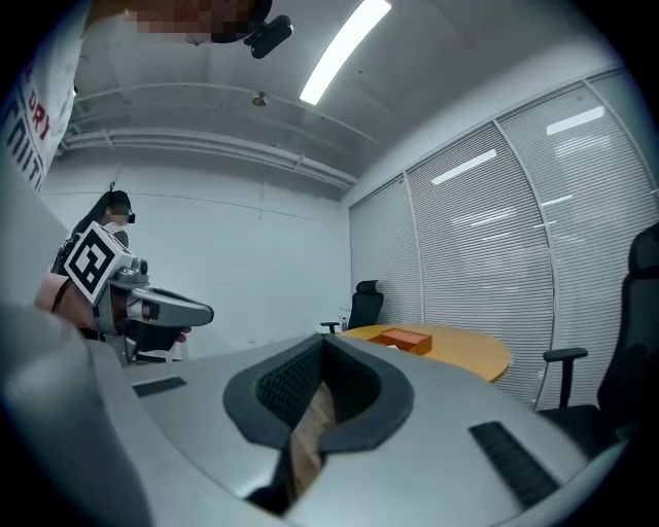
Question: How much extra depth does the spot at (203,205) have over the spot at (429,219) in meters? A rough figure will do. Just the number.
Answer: 0.4

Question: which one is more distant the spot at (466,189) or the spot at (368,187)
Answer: spot at (368,187)

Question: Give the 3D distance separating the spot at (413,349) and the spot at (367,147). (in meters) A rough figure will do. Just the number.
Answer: 2.8

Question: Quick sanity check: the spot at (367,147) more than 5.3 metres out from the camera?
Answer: no

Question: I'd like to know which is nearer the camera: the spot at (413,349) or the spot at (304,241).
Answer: spot at (413,349)

